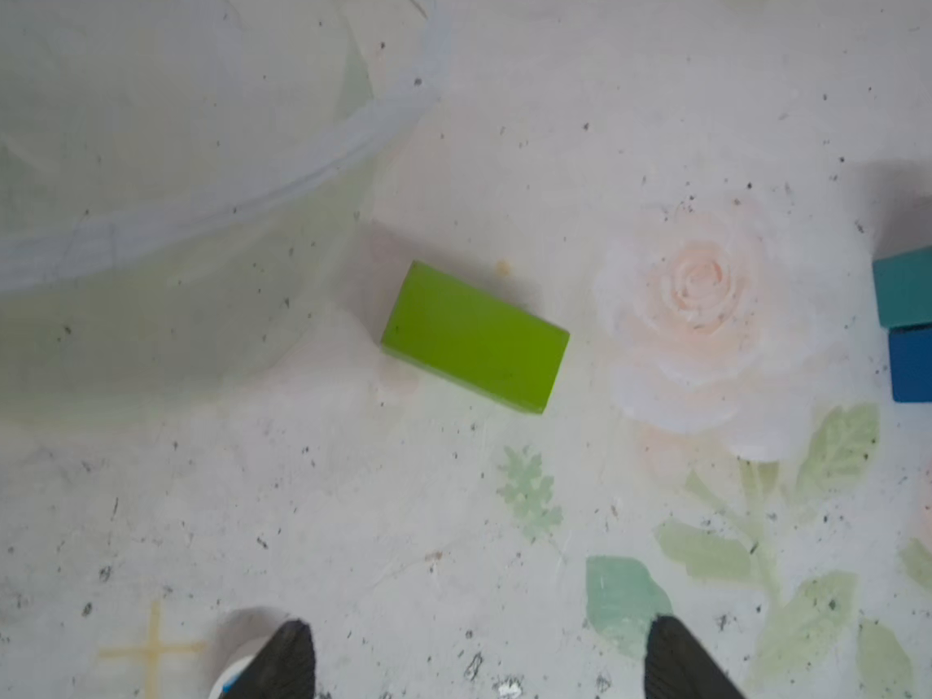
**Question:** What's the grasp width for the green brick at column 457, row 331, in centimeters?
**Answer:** 3.0 cm

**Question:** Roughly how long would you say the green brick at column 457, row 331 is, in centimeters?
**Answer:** 6.0 cm

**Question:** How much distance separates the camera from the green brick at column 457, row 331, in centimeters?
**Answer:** 18.7 cm

